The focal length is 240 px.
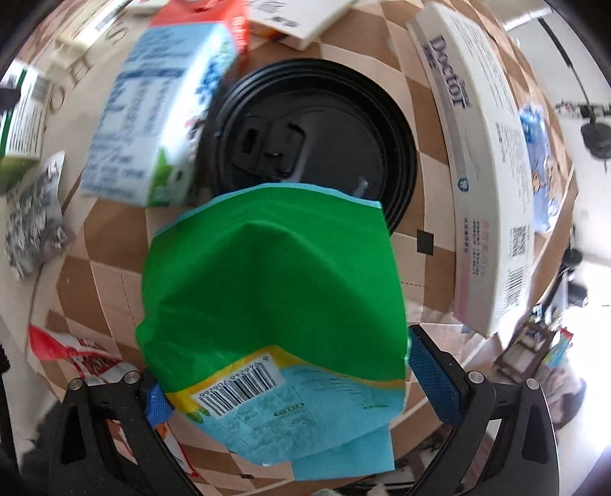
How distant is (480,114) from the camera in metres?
0.112

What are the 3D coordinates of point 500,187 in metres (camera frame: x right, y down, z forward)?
(0.142, -0.051, 0.120)

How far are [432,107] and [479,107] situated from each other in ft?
0.143

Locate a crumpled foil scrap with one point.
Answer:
(34, 213)

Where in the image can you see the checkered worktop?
(96, 259)

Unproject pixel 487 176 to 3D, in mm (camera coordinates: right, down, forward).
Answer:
(131, -60, 124)

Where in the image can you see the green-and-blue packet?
[267,290]

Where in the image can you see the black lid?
(317, 140)

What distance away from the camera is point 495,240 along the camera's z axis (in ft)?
0.430

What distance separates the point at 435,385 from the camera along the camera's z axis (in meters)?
0.076

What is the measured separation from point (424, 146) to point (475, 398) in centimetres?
16.6

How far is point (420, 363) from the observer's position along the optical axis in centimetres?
9.1

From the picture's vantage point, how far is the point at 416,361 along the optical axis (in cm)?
9.6

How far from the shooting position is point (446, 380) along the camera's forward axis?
0.224ft

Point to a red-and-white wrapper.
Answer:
(80, 355)

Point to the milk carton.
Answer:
(164,114)

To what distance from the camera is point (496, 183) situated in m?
0.120

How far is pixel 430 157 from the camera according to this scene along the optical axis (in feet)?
0.495
